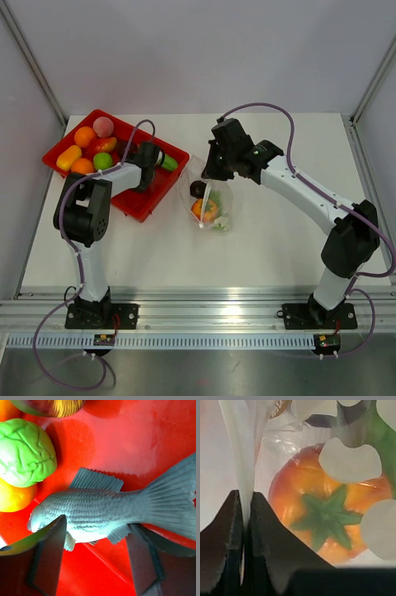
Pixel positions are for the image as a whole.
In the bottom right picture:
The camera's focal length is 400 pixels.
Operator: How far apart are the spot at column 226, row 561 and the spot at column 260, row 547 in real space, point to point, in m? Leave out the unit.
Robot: 0.011
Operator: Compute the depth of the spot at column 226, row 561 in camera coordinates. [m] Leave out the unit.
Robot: 0.084
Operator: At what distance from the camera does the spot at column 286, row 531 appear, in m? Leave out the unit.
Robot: 0.104
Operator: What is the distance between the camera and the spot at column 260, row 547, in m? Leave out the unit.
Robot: 0.094
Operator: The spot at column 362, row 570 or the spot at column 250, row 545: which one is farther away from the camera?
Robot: spot at column 250, row 545
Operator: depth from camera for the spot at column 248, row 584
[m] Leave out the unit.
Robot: 0.108
